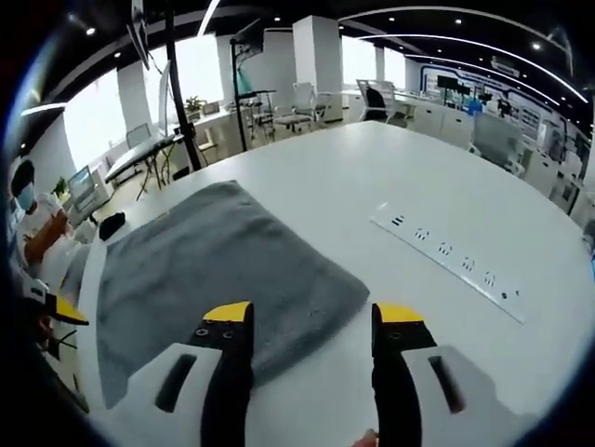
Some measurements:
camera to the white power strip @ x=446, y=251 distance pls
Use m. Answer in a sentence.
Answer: That's 0.214 m.
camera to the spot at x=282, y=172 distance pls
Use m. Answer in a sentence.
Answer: That's 0.422 m.
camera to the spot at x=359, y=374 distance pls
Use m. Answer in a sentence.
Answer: That's 0.123 m.
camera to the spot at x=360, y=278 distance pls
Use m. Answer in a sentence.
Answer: That's 0.203 m.
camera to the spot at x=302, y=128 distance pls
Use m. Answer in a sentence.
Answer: That's 3.254 m.
